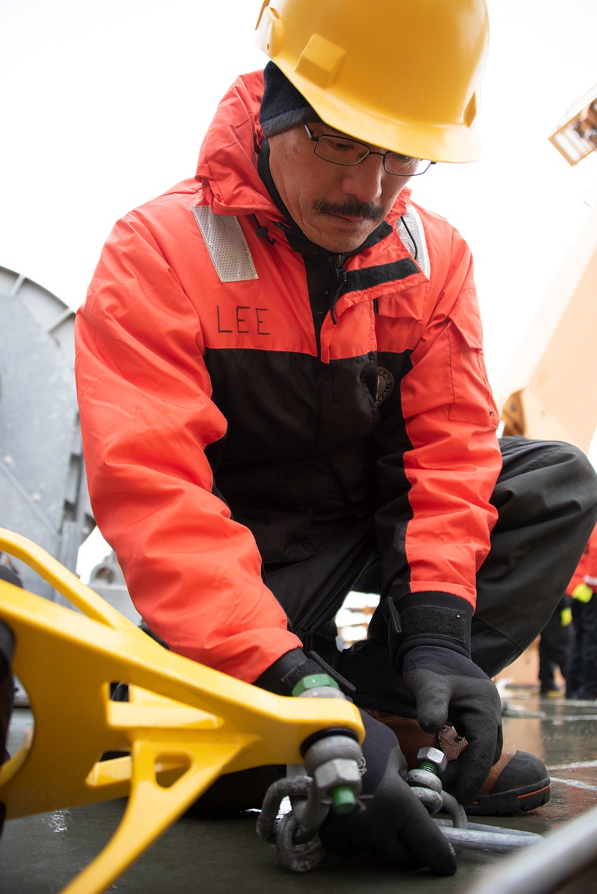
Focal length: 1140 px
further back: point x=440, y=435 or the black glove located at x=447, y=682 - point x=440, y=435
distance camera to point x=270, y=378 - 128.6 cm
the brown boot depth value - 118.2 cm
nearer to lens (the man's right glove located at x=388, y=813 / the orange survival jacket) - the man's right glove
depth to the metal shackle pin located at x=332, y=754 - 84.7 cm
the eyeglasses range from camera - 121.6 cm
point x=66, y=740 camera distance - 86.6 cm
3D dist point x=299, y=347 to the black glove located at x=447, y=682 - 41.3 cm
